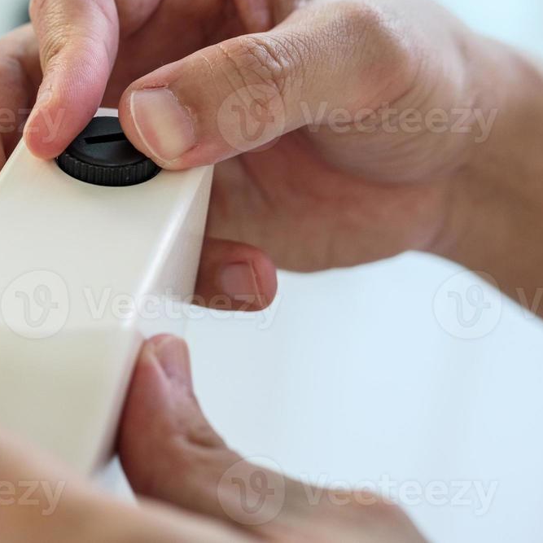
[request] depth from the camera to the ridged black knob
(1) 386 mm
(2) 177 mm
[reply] 1
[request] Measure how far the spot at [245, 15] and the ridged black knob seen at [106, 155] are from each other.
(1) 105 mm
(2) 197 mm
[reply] 1
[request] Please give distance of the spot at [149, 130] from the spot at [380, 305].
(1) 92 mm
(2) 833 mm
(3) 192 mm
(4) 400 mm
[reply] 3
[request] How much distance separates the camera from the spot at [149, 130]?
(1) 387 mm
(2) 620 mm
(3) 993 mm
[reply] 1
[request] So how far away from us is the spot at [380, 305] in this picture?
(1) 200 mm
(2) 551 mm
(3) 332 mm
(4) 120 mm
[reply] 2
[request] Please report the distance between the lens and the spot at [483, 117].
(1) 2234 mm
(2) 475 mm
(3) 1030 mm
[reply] 2
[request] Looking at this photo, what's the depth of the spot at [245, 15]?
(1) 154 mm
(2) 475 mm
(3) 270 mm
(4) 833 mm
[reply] 2
